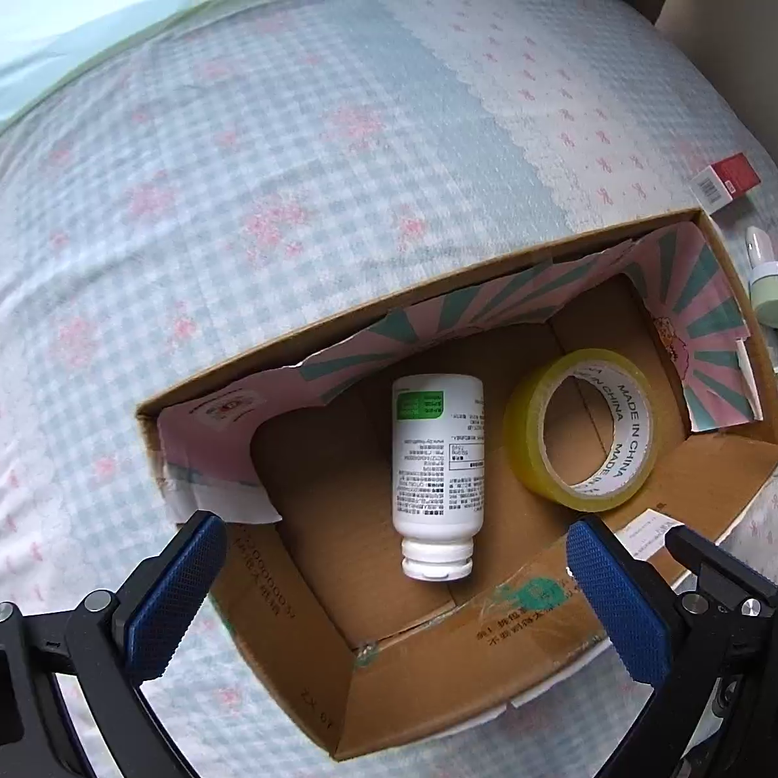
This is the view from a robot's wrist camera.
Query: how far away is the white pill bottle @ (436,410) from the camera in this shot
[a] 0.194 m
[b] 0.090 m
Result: [a] 0.194 m
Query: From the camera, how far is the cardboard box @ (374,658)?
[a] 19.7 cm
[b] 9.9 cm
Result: [a] 19.7 cm
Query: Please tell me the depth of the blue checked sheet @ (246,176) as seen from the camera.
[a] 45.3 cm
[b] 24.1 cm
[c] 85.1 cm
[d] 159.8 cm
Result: [b] 24.1 cm
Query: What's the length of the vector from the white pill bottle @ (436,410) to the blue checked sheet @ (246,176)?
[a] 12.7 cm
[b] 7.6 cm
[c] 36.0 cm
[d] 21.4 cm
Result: [d] 21.4 cm
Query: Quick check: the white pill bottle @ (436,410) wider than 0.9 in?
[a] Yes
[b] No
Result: [a] Yes
